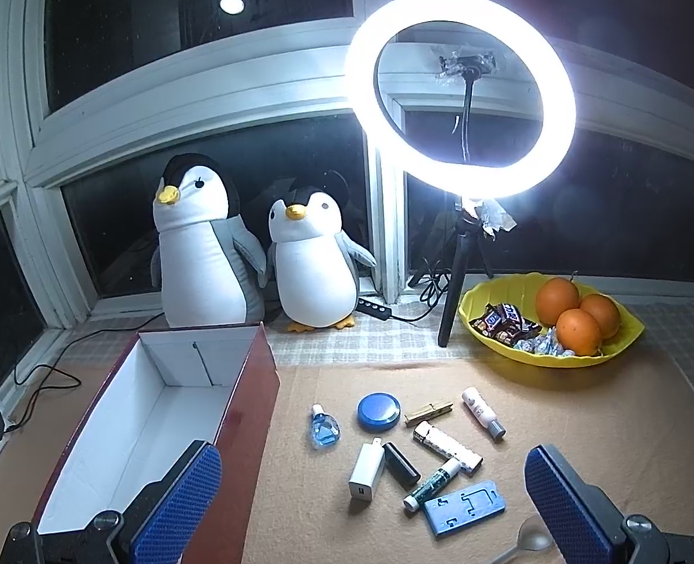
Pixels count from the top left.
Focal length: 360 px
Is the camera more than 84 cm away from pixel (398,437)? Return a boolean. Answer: false
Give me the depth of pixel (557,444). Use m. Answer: about 0.331 m
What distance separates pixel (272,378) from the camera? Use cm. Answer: about 44.1 cm
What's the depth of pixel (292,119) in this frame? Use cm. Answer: about 52.2 cm
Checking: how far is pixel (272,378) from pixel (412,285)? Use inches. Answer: about 12.0 in
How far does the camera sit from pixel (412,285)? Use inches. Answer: about 24.8 in
